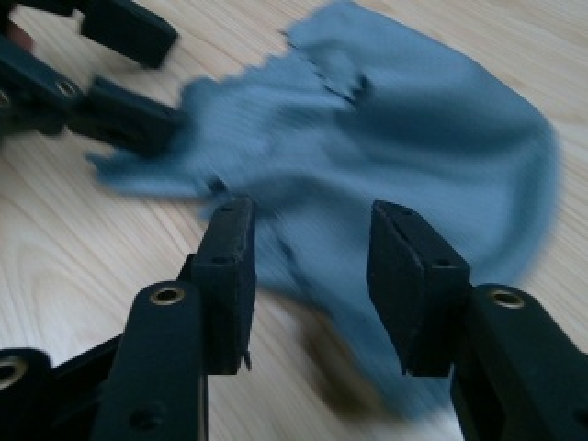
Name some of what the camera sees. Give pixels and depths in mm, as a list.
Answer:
- blurred cloth (405, 157): 169 mm

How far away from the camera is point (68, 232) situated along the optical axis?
15.1cm

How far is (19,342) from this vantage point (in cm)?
12.9

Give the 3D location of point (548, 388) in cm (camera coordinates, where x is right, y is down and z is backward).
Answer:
(3.3, 2.2, -5.2)

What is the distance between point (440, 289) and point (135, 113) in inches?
4.93

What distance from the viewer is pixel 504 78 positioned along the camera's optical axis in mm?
206

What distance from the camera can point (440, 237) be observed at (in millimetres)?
86

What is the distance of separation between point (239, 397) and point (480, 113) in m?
0.140

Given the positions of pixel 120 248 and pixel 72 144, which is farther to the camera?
pixel 72 144

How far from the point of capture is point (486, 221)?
5.96 inches

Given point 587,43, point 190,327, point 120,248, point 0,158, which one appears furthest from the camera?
point 587,43

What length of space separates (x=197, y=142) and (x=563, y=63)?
7.63 inches

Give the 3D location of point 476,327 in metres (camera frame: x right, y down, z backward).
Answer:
(0.031, 0.018, -0.068)

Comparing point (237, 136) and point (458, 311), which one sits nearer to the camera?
point (458, 311)

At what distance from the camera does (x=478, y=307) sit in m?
0.070

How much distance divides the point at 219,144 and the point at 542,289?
5.35 inches

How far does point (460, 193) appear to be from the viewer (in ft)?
0.522

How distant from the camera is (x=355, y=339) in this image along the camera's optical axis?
0.416ft
